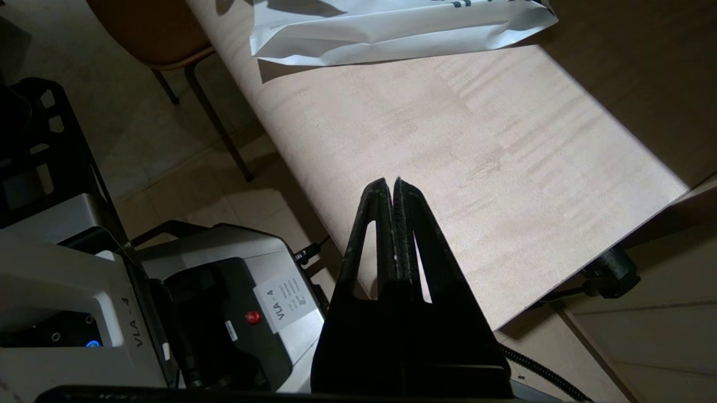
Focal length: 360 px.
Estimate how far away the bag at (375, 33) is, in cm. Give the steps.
Physical size ≈ 21.8 cm
Edge pixels: (251, 33), (536, 33)
Size in pixels = 536 - 251 = 285 px
Depth = focal length · physical size / size in pixels = 360 · 21.8 / 285 = 27.5 cm
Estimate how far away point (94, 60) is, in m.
1.358
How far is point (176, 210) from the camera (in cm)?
111.9
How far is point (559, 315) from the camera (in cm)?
97.1
